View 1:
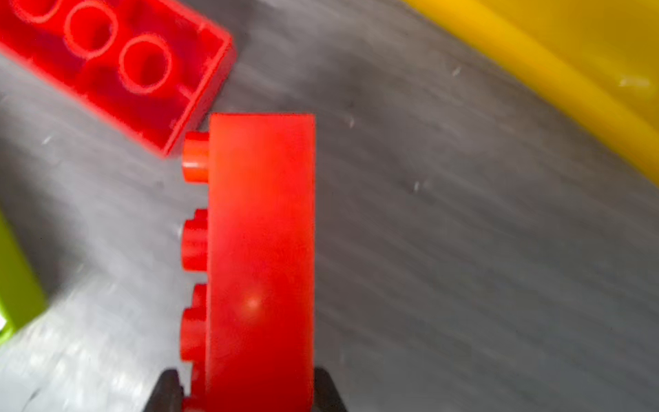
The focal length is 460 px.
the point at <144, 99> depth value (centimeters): 10.9
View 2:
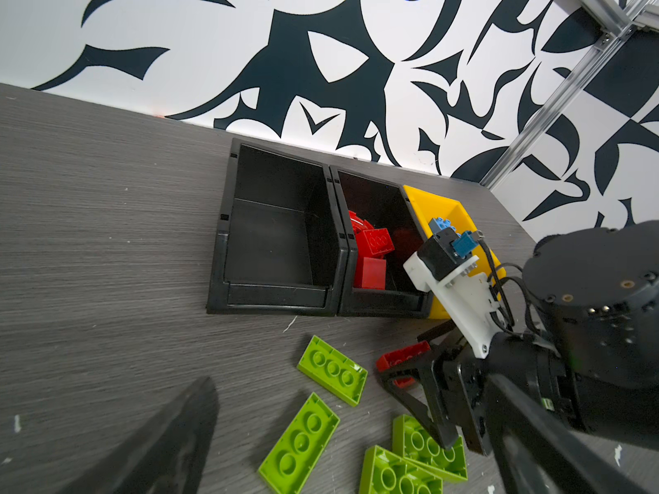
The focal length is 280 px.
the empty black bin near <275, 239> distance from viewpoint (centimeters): 36.0
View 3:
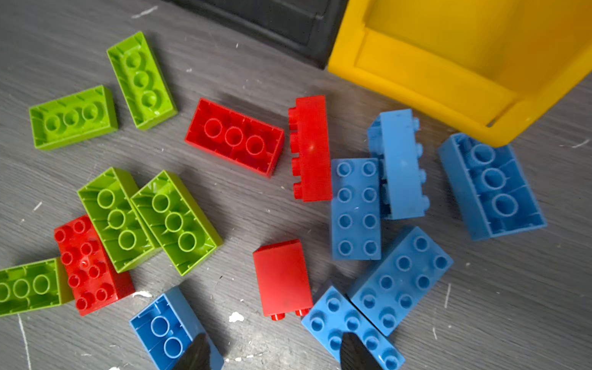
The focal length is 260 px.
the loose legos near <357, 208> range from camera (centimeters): 17.2
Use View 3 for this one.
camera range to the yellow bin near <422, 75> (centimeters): 16.1
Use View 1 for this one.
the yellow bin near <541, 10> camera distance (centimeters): 9.5
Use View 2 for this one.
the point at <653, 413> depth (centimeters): 13.5
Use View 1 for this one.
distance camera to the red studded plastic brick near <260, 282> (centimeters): 8.3
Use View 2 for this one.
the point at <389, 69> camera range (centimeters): 51.7
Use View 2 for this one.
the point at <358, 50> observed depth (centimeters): 47.8
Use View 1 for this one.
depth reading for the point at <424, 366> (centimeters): 14.0
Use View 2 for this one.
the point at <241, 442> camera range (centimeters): 22.1
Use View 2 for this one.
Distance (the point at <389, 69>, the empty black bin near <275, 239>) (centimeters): 39.6
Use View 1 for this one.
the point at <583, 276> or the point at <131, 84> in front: point at <131, 84>
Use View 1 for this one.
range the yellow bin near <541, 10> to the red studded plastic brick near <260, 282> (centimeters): 7.3
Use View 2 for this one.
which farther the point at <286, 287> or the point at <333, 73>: point at <333, 73>
